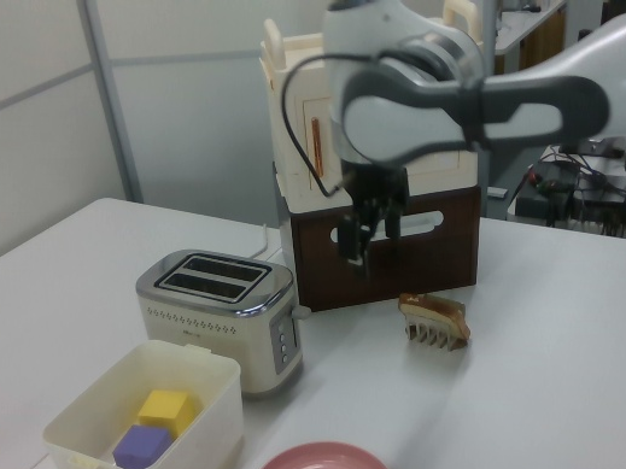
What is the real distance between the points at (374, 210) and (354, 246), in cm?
5.7
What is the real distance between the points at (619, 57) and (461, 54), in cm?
18.4
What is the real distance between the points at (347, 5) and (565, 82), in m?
0.267
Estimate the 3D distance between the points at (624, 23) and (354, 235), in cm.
39.1
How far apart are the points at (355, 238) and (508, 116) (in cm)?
30.4
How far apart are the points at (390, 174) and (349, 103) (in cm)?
18.8
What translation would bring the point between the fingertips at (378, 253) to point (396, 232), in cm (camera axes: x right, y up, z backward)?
2.7, 3.1, -1.6
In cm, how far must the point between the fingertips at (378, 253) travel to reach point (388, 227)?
4.6
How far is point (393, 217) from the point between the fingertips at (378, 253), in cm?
5.5
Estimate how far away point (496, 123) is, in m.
0.658
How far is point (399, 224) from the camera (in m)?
1.018
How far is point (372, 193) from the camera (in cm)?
90.4
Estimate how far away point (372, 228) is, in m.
0.937
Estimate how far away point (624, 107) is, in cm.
62.0
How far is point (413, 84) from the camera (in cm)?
69.3
